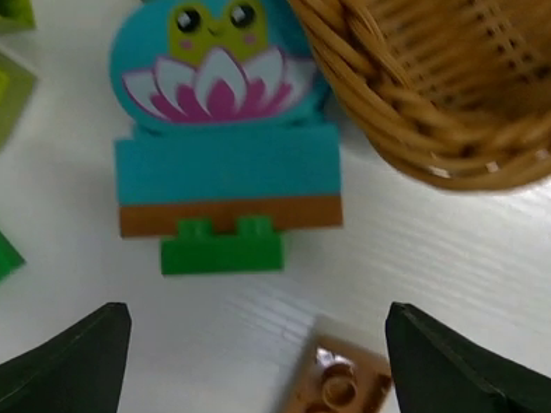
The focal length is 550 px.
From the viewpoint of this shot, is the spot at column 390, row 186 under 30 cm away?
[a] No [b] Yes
b
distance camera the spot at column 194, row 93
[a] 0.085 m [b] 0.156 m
b
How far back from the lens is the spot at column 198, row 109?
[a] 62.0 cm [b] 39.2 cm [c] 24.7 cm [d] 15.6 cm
d
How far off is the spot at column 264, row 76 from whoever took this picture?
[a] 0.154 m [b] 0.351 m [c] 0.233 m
a
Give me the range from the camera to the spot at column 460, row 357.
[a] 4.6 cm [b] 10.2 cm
b
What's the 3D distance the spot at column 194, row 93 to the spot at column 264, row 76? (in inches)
0.8 in
